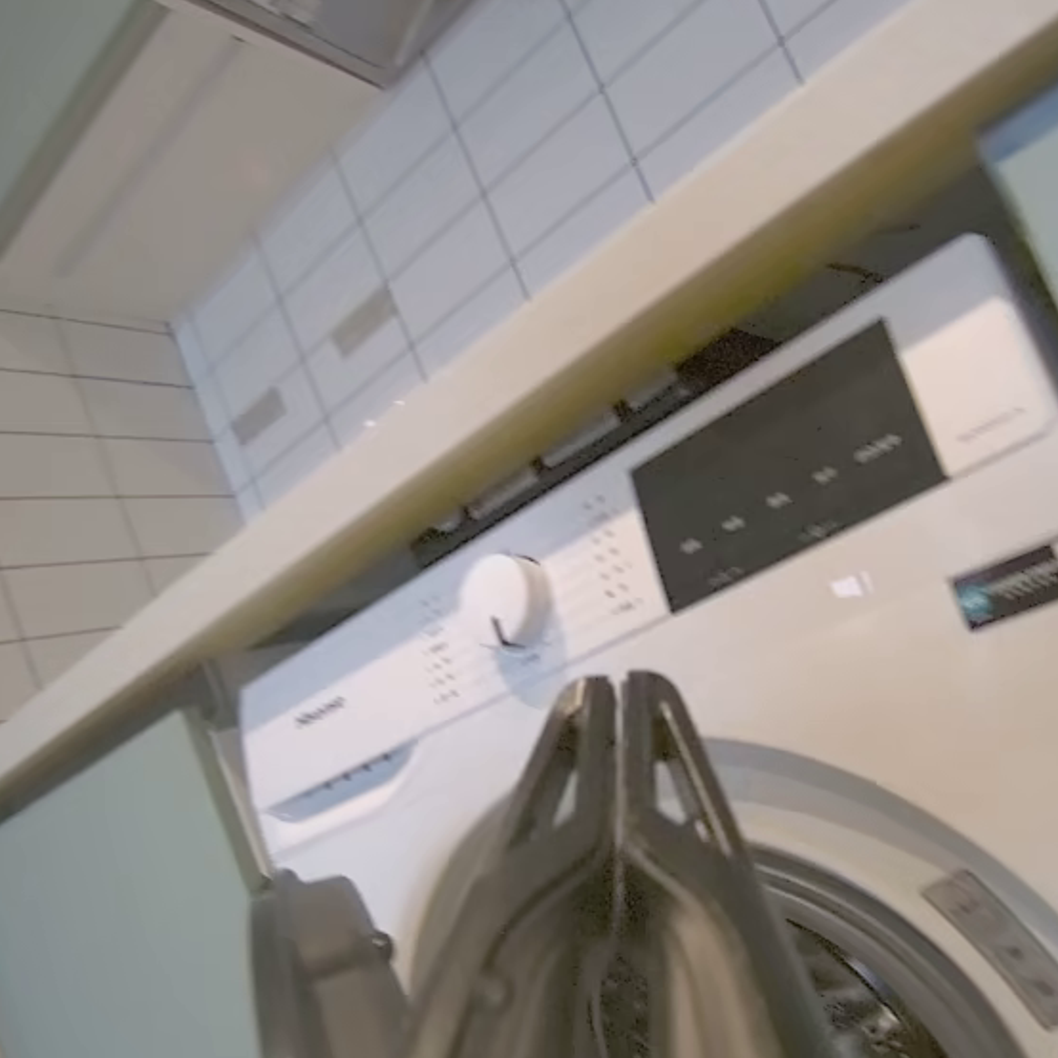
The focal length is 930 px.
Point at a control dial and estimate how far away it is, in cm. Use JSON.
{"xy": [508, 579], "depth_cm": 56.4}
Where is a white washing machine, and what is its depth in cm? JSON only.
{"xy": [839, 550], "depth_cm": 43.6}
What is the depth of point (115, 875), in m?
0.80
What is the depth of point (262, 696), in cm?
73.3
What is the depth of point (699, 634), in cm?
48.4
